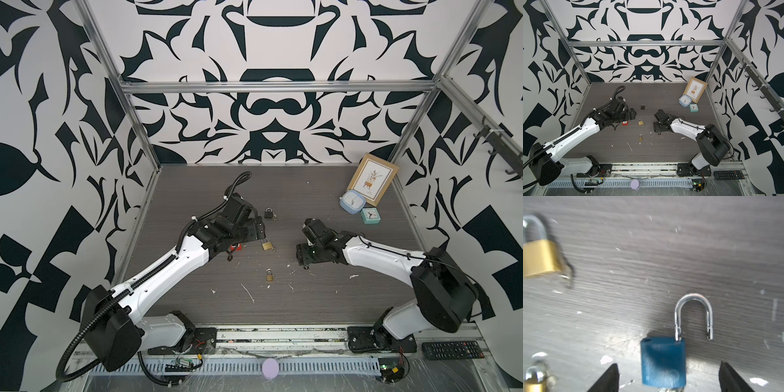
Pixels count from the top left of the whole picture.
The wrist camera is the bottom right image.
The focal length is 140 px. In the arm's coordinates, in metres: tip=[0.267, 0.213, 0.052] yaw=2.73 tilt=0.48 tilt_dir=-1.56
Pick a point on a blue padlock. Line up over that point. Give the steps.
Blue padlock: at (662, 363)
Where the gripper would land: (673, 355)
Error right in the picture: about -0.009 m
Error up in the picture: about -0.006 m
Picture right, in the arm's axes = (cos(yaw), sin(yaw)) = (cos(2.73), sin(2.73)) = (-0.916, 0.400)
Picture up, in the arm's axes = (-sin(yaw), cos(yaw)) = (-0.400, -0.916)
Move = error right * picture right + error up * picture up = -0.009 * (-0.916, 0.400) + (-0.006) * (-0.400, -0.916) = (0.011, 0.002) m
Target = tip + move = (0.267, 0.213) + (0.011, 0.002) = (0.278, 0.215) m
Distance to move = sqrt(0.011^2 + 0.002^2) = 0.011 m
Lined up before moving (within 0.02 m)? 0.011 < 0.02, so yes
